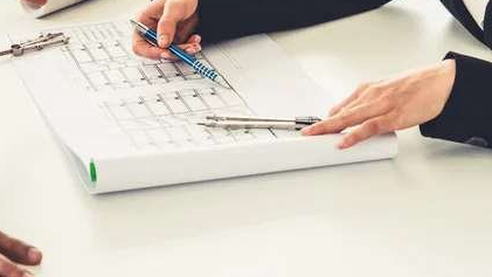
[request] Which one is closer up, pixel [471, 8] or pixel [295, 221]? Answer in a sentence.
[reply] Of the two, pixel [471, 8] and pixel [295, 221], the one nearest the camera is pixel [295, 221].
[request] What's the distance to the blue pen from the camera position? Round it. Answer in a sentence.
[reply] The blue pen is at a depth of 1.7 meters.
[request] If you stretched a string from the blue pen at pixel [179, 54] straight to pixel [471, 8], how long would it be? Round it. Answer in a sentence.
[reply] As the crow flies, the blue pen at pixel [179, 54] to pixel [471, 8] is 0.4 meters.
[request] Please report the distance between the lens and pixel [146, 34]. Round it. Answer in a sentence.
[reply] In camera coordinates, pixel [146, 34] has a depth of 1.7 meters.
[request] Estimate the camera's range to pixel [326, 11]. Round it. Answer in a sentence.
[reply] Pixel [326, 11] appears at a camera distance of 1.8 meters.
